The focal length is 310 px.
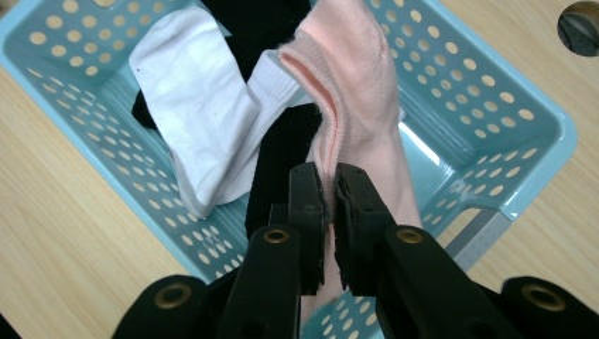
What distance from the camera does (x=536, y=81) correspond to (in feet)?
0.835

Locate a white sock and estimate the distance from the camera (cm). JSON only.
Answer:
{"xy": [198, 105], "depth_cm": 23.7}

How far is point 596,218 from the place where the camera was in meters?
0.242

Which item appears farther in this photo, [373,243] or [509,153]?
[509,153]

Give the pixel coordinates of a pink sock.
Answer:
[360,92]

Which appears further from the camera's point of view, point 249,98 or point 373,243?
point 249,98

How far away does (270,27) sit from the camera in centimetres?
25.2

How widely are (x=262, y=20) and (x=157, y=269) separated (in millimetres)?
223

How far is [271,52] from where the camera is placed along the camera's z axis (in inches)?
9.11

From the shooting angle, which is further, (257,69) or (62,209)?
(62,209)

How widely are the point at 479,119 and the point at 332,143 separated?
16.4cm

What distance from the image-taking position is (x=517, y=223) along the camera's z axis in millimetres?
244

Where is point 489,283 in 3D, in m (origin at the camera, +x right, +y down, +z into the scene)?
(0.150, 0.090, 0.240)

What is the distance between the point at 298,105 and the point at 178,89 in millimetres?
101

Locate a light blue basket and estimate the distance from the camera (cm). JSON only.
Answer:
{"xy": [495, 105], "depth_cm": 19.8}

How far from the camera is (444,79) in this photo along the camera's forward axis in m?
0.216

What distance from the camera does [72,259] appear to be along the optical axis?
256 millimetres

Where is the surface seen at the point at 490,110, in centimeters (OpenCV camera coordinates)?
(12.8, -3.9, 20.4)

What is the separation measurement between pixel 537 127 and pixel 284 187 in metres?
0.162

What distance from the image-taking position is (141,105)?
0.251 meters
